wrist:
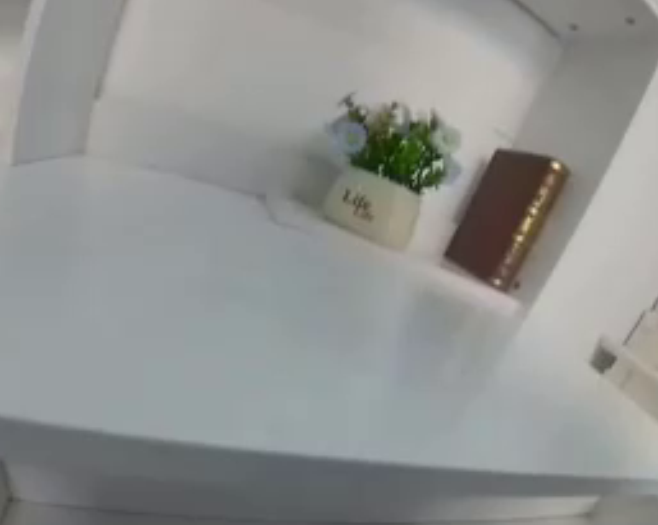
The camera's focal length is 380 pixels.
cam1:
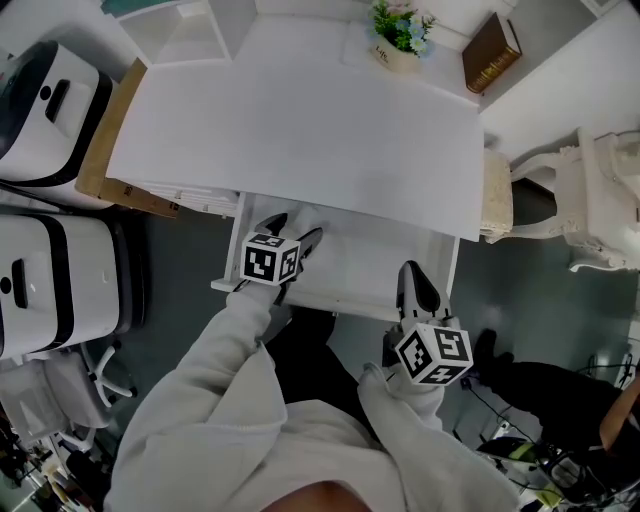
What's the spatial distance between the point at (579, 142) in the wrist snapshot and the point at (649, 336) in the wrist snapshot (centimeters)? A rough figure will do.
approx. 77 cm
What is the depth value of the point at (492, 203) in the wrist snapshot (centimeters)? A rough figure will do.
approx. 65 cm
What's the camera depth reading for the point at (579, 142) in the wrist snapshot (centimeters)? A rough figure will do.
approx. 56 cm
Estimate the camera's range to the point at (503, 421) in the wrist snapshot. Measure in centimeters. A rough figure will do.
approx. 19 cm
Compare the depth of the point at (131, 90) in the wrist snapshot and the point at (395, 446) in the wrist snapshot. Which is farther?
the point at (131, 90) in the wrist snapshot
